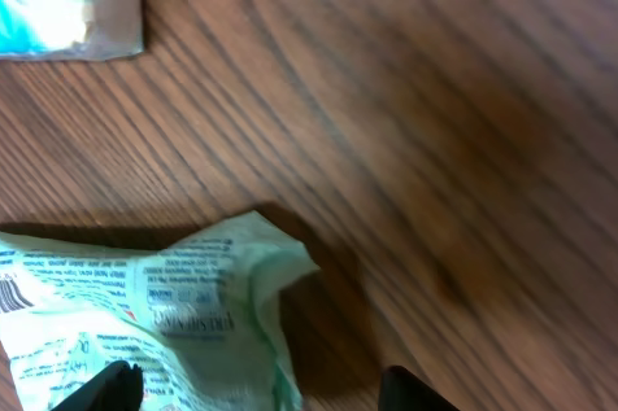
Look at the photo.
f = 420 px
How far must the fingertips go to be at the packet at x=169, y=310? 3.1 centimetres
